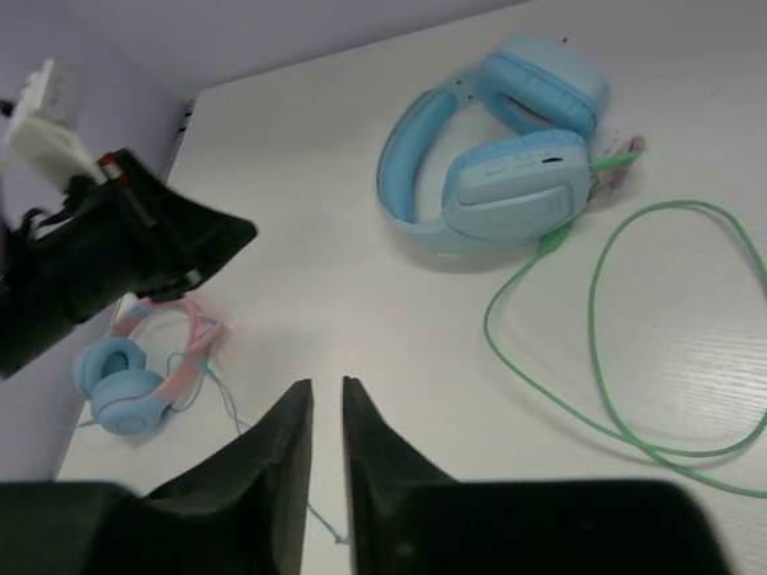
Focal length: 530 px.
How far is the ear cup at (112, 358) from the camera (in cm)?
64.2
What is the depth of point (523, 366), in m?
0.418
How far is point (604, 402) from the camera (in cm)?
37.6
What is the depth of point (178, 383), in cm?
60.6
